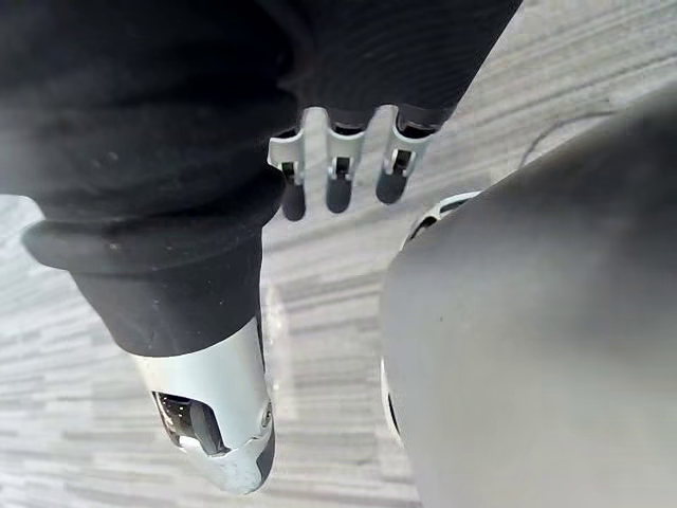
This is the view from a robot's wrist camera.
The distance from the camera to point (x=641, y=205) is 8.0 centimetres.
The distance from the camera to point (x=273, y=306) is 68.6 centimetres.
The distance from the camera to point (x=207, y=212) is 5.8 centimetres.
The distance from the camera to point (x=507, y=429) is 9.9 centimetres.
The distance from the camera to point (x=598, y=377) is 8.1 centimetres.
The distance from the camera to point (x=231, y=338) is 7.5 centimetres.
